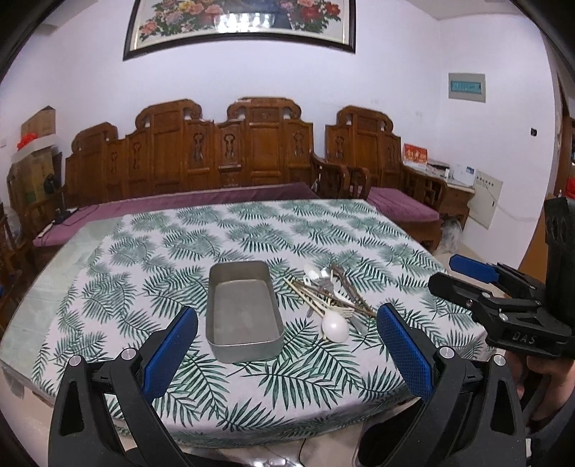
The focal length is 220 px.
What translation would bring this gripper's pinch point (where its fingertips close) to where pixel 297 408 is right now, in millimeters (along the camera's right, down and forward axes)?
(15, 200, 123)

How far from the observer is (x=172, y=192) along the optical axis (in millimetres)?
1380

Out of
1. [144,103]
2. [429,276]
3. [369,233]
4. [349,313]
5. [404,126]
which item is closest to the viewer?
[349,313]

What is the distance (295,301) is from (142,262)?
1.427 ft

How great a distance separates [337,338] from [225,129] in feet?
4.826

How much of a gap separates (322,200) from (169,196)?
1.021 meters

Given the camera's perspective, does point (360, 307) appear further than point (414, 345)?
Yes

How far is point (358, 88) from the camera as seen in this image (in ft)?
4.509

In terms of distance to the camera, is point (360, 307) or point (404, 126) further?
point (404, 126)

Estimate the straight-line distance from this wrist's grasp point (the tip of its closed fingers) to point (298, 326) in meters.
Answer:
0.284

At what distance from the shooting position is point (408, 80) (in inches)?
53.32

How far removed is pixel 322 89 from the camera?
4.432 ft

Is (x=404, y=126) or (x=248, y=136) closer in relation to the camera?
(x=248, y=136)

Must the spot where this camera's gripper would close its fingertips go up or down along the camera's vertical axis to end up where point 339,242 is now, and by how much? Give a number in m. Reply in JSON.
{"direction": "up", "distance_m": 0.040}

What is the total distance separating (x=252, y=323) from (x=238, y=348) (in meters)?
0.096

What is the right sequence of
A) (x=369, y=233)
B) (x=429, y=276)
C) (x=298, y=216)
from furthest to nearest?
(x=298, y=216) → (x=369, y=233) → (x=429, y=276)

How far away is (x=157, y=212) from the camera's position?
80.9 cm

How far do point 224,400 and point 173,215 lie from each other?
2.369ft

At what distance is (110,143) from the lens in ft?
3.770

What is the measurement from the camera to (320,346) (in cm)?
35.0

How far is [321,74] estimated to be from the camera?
50.67 inches

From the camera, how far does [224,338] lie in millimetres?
354

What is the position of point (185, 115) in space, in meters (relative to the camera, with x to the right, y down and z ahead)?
(-0.720, -0.914, 1.259)

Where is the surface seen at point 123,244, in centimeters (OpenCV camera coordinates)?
(-55.1, -0.1, 59.4)

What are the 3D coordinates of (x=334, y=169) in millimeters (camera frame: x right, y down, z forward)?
(256, -413, 1145)

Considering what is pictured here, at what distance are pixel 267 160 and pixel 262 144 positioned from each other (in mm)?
125

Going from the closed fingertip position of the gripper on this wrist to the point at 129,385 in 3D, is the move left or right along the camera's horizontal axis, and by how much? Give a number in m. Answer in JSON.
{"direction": "left", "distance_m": 0.056}
